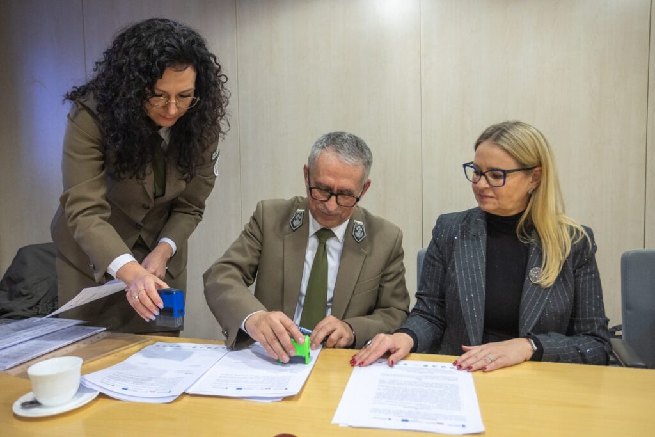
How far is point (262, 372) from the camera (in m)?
1.30
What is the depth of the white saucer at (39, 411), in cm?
112.8
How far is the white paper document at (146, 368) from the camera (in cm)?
133.8
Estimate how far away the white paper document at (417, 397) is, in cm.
117.1
